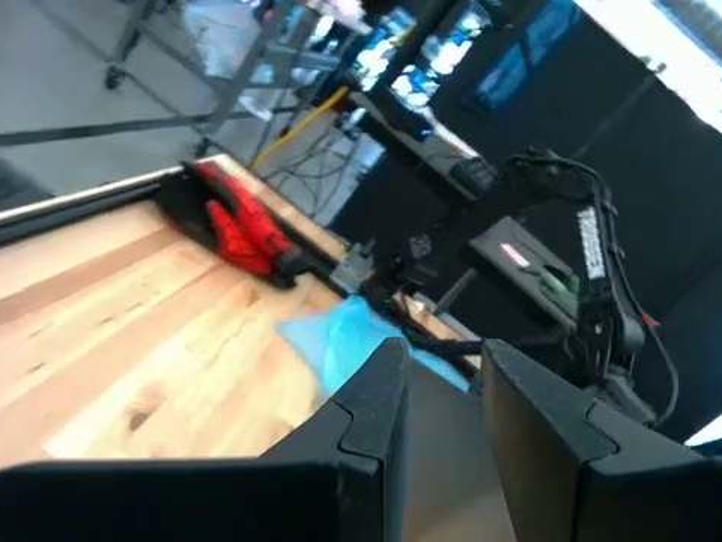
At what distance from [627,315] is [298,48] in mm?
2785

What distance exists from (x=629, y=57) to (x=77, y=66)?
2.801 metres

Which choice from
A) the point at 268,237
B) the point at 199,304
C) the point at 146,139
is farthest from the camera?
the point at 146,139

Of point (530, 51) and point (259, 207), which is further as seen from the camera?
point (530, 51)

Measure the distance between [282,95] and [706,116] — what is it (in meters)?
2.639

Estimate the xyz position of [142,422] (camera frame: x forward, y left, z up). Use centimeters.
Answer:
(47.4, 20.4, -14.2)

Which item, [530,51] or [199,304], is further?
[530,51]

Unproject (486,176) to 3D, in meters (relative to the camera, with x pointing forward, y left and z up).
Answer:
(1.225, -0.322, 0.240)

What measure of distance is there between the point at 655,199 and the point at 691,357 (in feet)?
3.132

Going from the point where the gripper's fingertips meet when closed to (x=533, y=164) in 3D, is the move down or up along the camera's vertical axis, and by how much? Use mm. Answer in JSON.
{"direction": "up", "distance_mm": 164}

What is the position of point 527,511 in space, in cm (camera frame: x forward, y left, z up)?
(7.6, -2.7, -3.9)

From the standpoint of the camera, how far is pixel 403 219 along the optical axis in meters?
2.566

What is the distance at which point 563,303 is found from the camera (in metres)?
1.140

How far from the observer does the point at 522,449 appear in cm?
7.6

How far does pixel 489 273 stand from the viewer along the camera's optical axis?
3.573ft

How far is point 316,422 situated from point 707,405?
10.989ft

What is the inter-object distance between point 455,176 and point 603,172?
1.672 m

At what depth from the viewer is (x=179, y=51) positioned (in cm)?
262.4

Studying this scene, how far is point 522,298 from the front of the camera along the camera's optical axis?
1.078 m

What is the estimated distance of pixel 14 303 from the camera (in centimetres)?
49.3

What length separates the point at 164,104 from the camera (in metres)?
2.983

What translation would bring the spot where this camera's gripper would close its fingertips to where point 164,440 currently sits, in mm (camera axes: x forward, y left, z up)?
(366, 204, -139)

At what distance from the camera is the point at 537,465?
70 millimetres

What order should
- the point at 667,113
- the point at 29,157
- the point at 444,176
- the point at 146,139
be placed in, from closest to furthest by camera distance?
the point at 444,176 < the point at 29,157 < the point at 667,113 < the point at 146,139

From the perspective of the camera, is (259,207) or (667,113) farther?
(667,113)

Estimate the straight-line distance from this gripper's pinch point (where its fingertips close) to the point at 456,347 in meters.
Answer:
0.774

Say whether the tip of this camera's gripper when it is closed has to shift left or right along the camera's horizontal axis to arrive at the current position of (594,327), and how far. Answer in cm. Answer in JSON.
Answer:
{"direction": "right", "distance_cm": 24.3}
